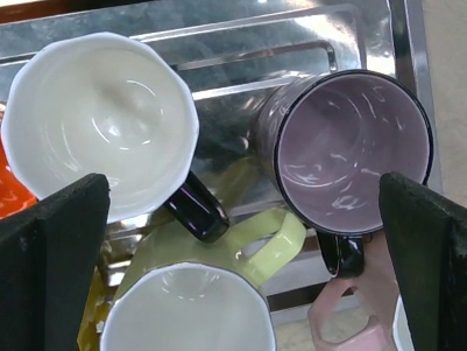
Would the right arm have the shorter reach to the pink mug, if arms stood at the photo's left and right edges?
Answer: yes
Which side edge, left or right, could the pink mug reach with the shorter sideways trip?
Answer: right
